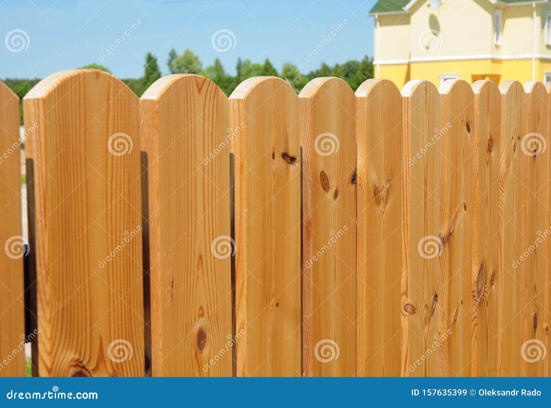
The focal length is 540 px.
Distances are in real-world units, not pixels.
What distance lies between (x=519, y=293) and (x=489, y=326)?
358 mm

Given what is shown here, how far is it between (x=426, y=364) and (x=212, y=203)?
1.36 meters

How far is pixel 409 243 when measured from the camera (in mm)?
2246

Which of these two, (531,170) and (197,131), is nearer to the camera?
(197,131)

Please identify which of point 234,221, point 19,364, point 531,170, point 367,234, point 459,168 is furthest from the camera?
point 531,170

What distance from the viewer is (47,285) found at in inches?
52.6

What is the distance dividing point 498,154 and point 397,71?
28649mm

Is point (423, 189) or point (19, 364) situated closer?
point (19, 364)

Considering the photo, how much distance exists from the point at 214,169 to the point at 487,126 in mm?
1595

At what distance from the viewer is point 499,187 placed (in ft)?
8.95

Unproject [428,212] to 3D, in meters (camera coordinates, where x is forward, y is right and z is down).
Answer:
(2.33, 0.66, 0.04)

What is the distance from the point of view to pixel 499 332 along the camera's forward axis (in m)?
2.81

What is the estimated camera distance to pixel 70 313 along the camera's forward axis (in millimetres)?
1381

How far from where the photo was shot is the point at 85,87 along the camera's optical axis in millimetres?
1354

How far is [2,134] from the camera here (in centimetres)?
128

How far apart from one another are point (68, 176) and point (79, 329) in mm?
399

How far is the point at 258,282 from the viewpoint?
1.74 m

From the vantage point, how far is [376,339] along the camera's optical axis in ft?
7.08

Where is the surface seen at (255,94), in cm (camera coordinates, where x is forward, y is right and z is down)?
(167, -6, -34)

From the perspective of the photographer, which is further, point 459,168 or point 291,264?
point 459,168

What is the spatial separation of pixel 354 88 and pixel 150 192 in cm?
3666

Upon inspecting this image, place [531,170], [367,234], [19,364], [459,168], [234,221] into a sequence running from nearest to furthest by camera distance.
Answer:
[19,364], [234,221], [367,234], [459,168], [531,170]

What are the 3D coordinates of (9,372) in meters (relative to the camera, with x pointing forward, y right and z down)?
(1.38, -0.68, 0.43)
